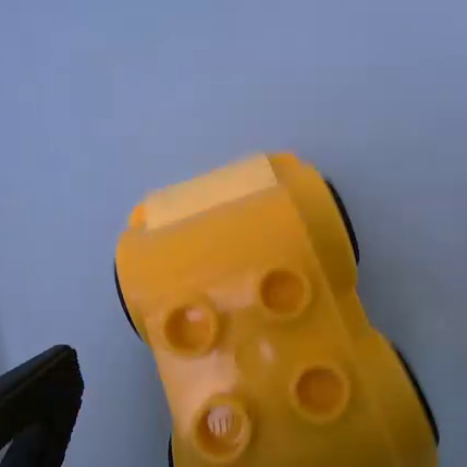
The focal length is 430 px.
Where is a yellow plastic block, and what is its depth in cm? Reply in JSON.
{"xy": [237, 268], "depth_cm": 8.1}
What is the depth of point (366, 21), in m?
0.155
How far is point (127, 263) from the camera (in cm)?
8.5
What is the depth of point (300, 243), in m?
0.082
